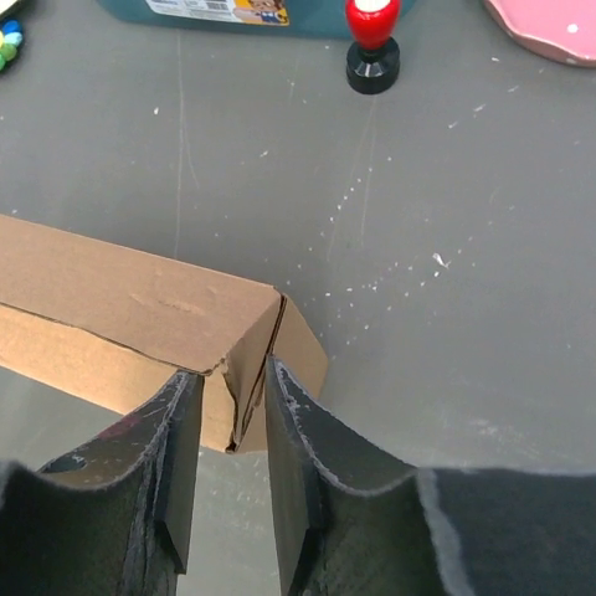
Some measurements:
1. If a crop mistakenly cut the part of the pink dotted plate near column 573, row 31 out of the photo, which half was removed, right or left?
right
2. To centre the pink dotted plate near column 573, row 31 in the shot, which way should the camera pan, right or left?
right
